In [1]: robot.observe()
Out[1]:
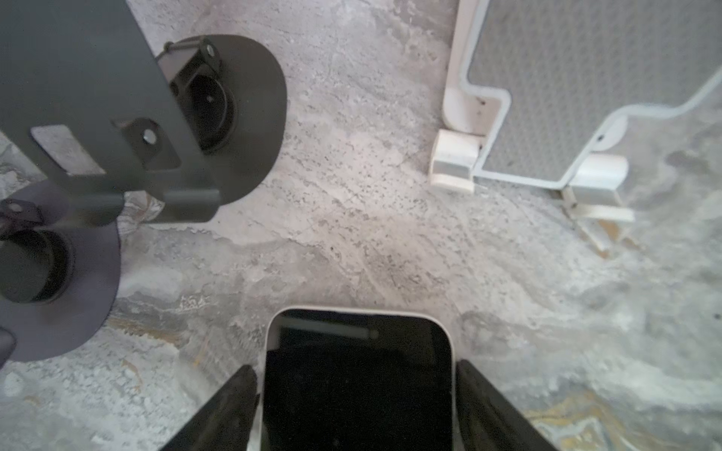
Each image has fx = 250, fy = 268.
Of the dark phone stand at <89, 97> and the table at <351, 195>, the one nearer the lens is the dark phone stand.
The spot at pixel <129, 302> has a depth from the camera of 11.8 centimeters.
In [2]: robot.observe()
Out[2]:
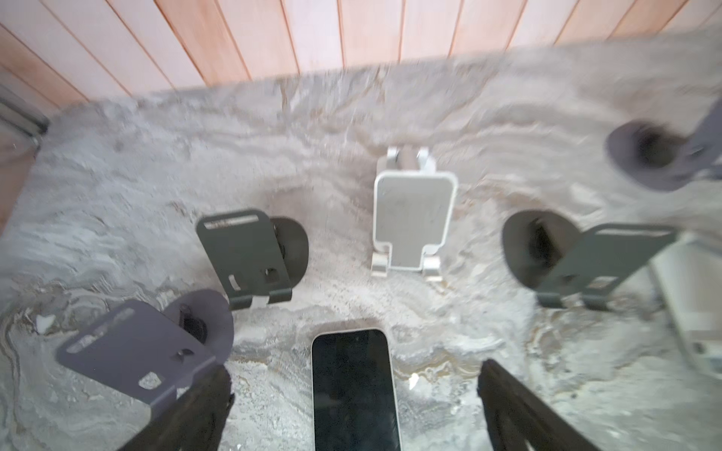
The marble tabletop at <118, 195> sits 31.8 centimeters from the camera.
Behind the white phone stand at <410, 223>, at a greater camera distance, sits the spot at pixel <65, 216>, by 9.0 centimeters.
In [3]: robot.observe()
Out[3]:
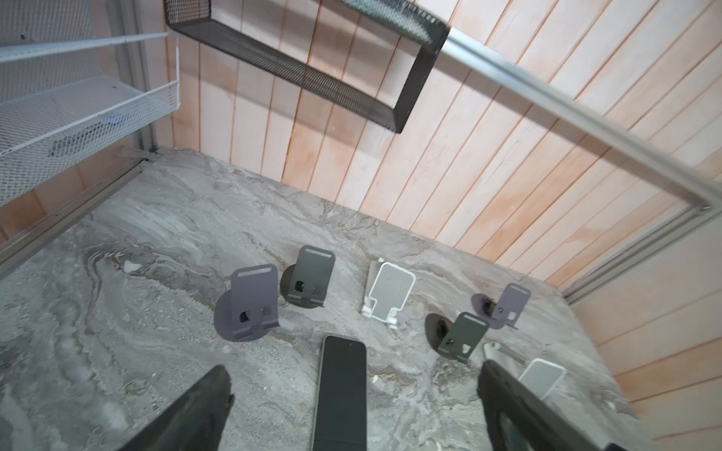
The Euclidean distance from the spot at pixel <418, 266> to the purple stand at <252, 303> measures 39.4 centimeters.
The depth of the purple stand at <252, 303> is 32.7 centimeters.
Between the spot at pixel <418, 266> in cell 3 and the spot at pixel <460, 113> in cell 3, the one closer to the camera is the spot at pixel <460, 113> in cell 3.
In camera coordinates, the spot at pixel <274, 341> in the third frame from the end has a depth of 9.8 centimeters.
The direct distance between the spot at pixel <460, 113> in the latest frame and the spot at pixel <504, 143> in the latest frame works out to 12.3 centimeters.
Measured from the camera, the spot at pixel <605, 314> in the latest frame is 70.4 centimeters away.
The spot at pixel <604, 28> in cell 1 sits 6.5 centimeters from the camera.
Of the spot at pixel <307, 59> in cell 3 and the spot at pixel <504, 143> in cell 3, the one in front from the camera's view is the spot at pixel <307, 59> in cell 3.
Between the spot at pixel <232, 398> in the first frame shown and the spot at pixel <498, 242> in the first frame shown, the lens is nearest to the spot at pixel <232, 398> in the first frame shown.
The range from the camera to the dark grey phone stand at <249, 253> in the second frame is 21.0 centimeters.
